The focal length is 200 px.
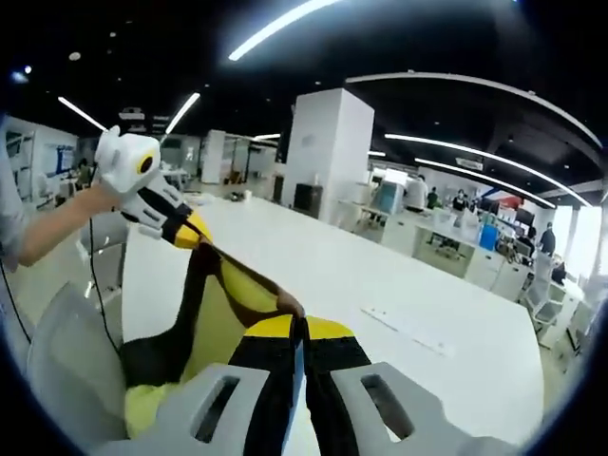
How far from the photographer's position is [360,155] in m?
3.174

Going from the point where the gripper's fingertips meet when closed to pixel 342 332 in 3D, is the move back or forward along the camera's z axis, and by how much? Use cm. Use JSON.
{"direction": "back", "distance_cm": 3.9}

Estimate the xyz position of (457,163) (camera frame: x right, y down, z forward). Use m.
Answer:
(4.674, -1.923, 4.427)

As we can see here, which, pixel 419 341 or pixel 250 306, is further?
pixel 419 341

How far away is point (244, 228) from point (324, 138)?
2.421m

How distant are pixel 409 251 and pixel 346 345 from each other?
244.3 centimetres

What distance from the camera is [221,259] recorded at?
0.627 ft

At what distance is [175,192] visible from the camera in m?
0.239

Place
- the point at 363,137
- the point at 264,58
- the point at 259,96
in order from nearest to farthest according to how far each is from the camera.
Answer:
the point at 264,58 → the point at 363,137 → the point at 259,96

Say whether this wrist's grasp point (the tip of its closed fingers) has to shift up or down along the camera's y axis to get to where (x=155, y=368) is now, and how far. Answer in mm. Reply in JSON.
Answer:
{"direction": "down", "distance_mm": 185}

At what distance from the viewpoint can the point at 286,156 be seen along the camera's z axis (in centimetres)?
359.3

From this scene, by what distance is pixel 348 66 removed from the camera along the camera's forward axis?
6.946ft

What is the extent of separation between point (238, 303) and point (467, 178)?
22.296 ft

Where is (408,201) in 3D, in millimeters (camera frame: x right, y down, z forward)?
(2358, -581, 3955)

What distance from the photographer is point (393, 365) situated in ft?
1.041

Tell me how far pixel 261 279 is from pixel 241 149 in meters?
6.712

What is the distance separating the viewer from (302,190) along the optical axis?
2924 mm

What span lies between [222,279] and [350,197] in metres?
2.861

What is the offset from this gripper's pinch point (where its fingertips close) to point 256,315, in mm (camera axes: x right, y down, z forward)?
(-45, 13, 16)

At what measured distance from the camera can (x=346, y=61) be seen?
2.009m

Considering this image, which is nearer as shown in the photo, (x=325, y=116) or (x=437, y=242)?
(x=325, y=116)

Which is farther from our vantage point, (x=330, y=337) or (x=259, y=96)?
(x=259, y=96)

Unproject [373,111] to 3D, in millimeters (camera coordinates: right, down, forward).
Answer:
(1362, -2176, 3119)

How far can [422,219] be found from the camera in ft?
7.607

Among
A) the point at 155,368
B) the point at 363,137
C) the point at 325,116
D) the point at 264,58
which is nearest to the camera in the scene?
the point at 155,368

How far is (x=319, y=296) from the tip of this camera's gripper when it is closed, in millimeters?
453

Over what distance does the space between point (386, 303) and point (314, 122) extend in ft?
10.320
